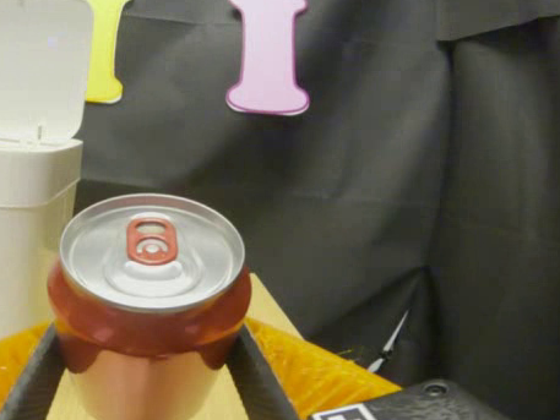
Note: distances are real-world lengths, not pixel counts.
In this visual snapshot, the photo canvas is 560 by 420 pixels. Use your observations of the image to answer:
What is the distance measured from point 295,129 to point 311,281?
1.234ft

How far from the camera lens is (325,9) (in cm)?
73.1

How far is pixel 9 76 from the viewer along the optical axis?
339mm

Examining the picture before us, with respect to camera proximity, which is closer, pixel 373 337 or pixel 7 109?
pixel 7 109

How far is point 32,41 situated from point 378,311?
3.093ft

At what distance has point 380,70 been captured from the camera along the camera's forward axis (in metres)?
0.797

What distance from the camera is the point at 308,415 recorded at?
0.085m

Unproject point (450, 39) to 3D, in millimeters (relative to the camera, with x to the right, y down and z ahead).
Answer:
(430, -403, 770)

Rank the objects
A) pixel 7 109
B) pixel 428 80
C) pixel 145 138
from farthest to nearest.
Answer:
1. pixel 428 80
2. pixel 145 138
3. pixel 7 109

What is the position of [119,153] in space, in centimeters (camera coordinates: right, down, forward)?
(-31.1, -12.3, 70.8)

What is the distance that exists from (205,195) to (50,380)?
68.0 centimetres

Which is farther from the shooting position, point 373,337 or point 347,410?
point 373,337

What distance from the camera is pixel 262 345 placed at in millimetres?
130

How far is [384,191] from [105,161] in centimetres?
59.7

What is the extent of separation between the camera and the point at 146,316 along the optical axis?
3.89 inches

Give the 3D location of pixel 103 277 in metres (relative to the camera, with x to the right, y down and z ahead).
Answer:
(-0.047, 0.023, 0.100)

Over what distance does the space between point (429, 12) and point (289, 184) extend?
1.897 ft

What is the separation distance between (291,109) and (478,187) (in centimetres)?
44.4

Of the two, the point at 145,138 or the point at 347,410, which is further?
the point at 145,138

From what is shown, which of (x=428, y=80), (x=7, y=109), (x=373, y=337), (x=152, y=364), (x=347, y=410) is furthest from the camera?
(x=373, y=337)

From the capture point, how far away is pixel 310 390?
10.2 cm

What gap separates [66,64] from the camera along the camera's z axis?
0.356m

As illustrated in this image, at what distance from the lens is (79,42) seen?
0.350m
